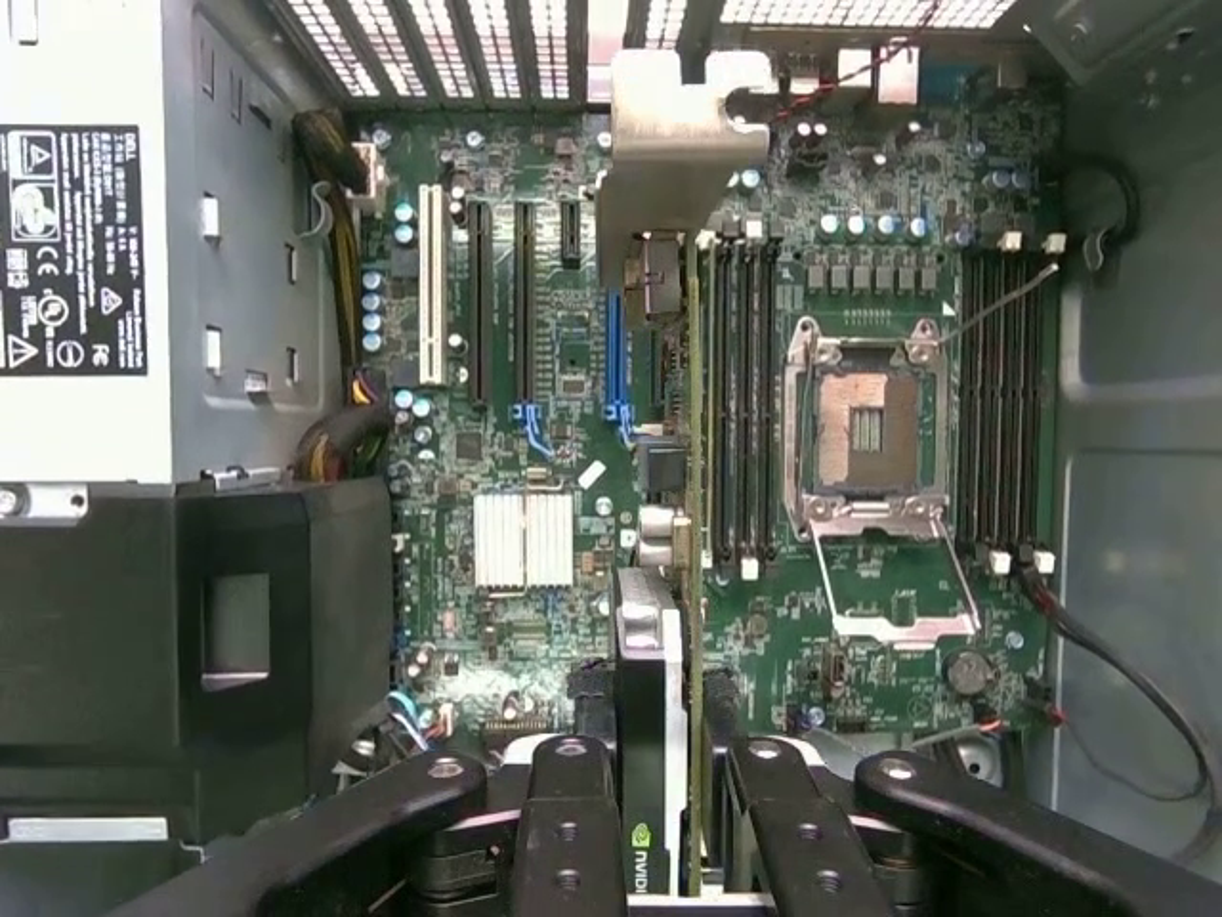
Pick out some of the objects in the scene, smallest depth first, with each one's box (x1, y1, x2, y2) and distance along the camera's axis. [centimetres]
black cable: [292, 401, 393, 480], 27.4 cm
black cable: [1056, 153, 1142, 246], 30.9 cm
white pci slot: [418, 185, 449, 386], 32.6 cm
black ram slot: [559, 201, 582, 269], 33.2 cm
black ram slot: [468, 203, 495, 409], 33.3 cm
blue pcie slot: [603, 292, 632, 445], 33.4 cm
black ram slot: [514, 203, 535, 403], 33.5 cm
black ram slot: [756, 243, 779, 564], 33.8 cm
black ram slot: [710, 243, 735, 565], 33.9 cm
black ram slot: [735, 246, 760, 560], 34.1 cm
green computer motherboard: [363, 71, 1060, 736], 34.3 cm
metal cpu socket: [783, 317, 949, 535], 34.6 cm

